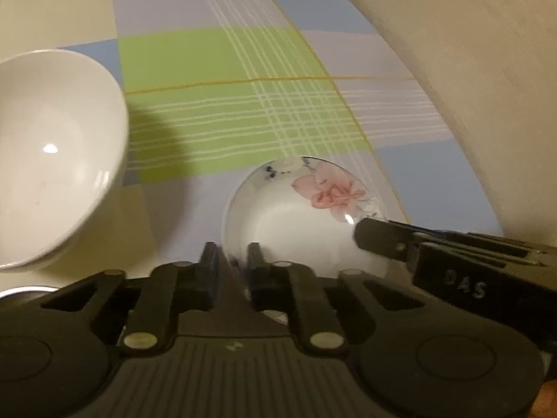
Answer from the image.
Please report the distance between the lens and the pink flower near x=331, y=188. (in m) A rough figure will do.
The pink flower near x=331, y=188 sits about 0.20 m away.
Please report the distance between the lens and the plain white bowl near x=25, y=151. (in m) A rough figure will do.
The plain white bowl near x=25, y=151 sits about 0.16 m away.
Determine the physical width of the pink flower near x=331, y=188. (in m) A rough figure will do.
My estimate is 0.03 m.
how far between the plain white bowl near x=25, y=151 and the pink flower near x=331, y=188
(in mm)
Estimated: 192 mm.
